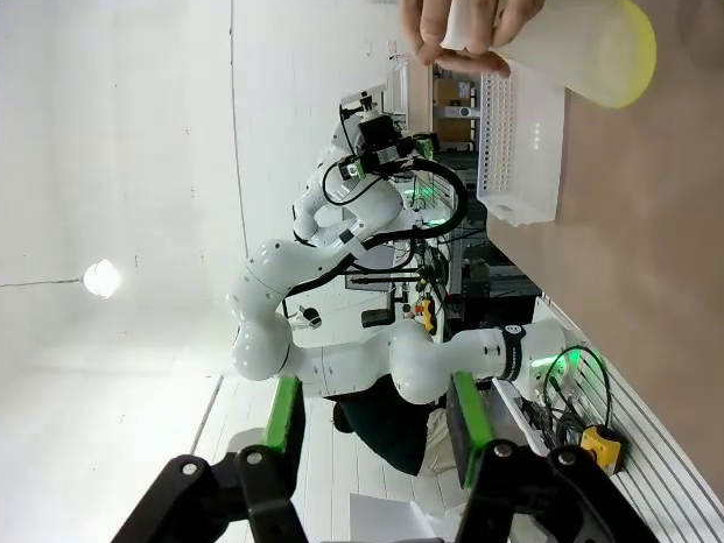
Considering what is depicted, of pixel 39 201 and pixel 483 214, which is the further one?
pixel 39 201

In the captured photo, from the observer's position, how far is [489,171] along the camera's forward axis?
2.639ft

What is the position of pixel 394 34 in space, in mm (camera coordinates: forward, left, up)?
(4062, -352, 2568)

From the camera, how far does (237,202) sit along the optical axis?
4.378 m

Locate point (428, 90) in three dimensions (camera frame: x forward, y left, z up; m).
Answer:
(1.570, -0.265, 0.726)

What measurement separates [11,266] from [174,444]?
9.330 feet

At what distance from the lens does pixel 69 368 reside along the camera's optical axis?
3373 millimetres

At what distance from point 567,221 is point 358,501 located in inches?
48.30

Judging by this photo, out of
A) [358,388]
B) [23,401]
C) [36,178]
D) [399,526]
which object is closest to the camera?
[358,388]

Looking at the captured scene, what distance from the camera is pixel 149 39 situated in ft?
11.932

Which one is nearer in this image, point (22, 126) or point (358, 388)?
point (358, 388)

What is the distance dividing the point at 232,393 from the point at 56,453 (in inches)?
63.60

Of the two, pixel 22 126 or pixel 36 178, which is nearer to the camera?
pixel 22 126

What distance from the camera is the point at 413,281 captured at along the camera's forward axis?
2.595 metres

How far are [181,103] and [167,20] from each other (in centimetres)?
97.5

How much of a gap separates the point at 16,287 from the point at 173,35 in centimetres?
320.7

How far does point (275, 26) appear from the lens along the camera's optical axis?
380.8cm

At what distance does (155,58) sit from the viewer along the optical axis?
3723mm

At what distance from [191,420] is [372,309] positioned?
7.831ft

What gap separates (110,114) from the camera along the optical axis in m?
3.835

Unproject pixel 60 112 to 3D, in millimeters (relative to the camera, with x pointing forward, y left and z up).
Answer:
(3686, 3434, 1833)

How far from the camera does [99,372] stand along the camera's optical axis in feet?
11.120

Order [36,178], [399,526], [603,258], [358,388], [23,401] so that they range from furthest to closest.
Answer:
[36,178]
[23,401]
[399,526]
[358,388]
[603,258]
